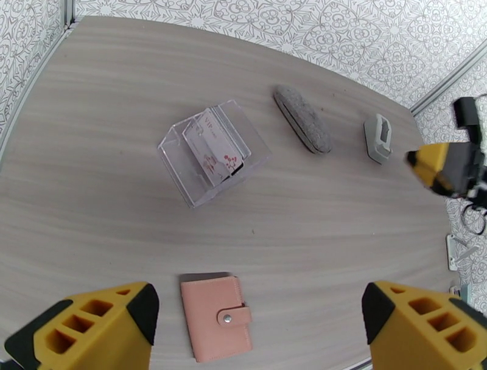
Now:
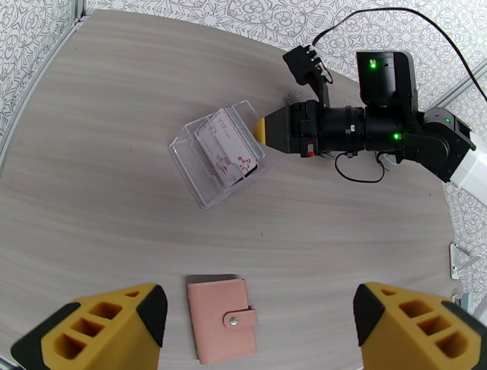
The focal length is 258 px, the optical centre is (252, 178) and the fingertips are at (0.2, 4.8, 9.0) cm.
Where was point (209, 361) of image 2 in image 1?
[205, 359]
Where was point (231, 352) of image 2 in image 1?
[227, 349]
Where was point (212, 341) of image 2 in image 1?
[207, 339]
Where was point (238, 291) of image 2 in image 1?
[231, 288]
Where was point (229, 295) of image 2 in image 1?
[222, 293]
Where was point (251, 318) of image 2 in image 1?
[245, 315]
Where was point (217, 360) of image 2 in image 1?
[213, 358]
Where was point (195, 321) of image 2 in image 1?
[189, 319]
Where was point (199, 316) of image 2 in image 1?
[193, 314]
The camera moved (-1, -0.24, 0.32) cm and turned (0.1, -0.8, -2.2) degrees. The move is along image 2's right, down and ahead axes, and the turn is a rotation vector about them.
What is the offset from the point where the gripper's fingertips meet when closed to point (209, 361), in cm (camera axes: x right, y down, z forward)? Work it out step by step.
In image 1: (205, 359)
Lens distortion: small
Corrected for the turn = (205, 359) rotated by (-0.1, 0.8, 2.2) degrees = (202, 357)
Shift in x = 202 − 209 = -7 px, too small to triangulate
Estimated depth ≈ 23.4 cm
Right of the camera ≈ -5.0 cm
Down from the camera ≈ 21.3 cm
Offset = (right, down, depth) − fingertips = (-5.0, 21.3, 23.4) − (0.2, 4.8, 9.0) = (-5.2, 16.5, 14.4) cm
Is that point where the fingertips would close? no
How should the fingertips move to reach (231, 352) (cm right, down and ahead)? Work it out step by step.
In image 1: (227, 349)
Lens distortion: small
Corrected for the turn = (227, 349) rotated by (-0.1, 0.8, 2.2) degrees = (224, 348)
Shift in x = 224 − 231 = -7 px, too small to triangulate
Estimated depth ≈ 25.1 cm
Right of the camera ≈ -2.5 cm
Down from the camera ≈ 20.8 cm
Offset = (right, down, depth) − fingertips = (-2.5, 20.8, 25.1) − (0.2, 4.8, 9.0) = (-2.7, 16.0, 16.1) cm
Is that point where the fingertips would close? no
